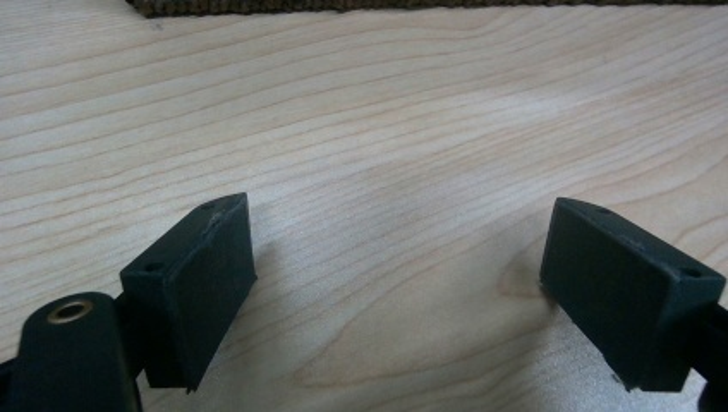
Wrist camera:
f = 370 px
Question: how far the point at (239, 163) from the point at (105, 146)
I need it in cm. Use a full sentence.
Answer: The 3D distance between the point at (239, 163) and the point at (105, 146) comes to 4.5 centimeters.

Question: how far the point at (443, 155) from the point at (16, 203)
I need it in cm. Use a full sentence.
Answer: The 3D distance between the point at (443, 155) and the point at (16, 203) comes to 12.9 centimeters.

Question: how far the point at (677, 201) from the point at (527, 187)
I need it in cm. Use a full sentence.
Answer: The 3D distance between the point at (677, 201) and the point at (527, 187) comes to 4.5 centimeters.

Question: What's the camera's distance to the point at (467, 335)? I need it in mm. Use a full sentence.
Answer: The distance from the camera to the point at (467, 335) is 94 millimeters.

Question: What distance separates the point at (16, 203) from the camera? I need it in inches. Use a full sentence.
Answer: The distance between the lens and the point at (16, 203) is 4.3 inches.

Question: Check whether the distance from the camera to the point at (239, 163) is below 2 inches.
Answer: nope

